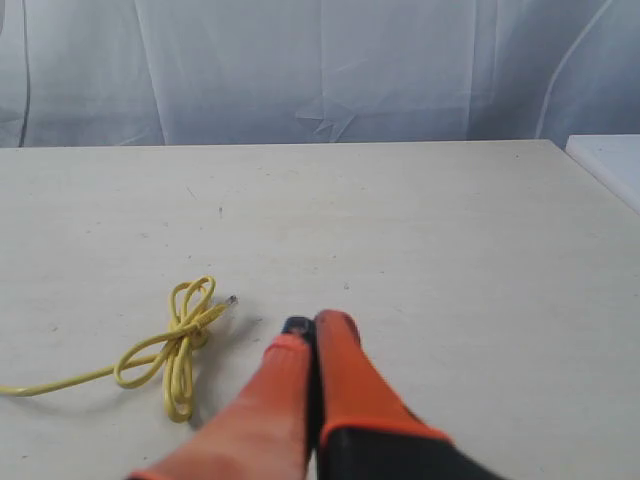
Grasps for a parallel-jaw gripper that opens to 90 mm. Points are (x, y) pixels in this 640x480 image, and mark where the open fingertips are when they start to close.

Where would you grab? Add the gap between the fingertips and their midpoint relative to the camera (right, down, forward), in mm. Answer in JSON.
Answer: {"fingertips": [[143, 337], [223, 356]], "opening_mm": 64, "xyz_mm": [-98, 92, 357]}

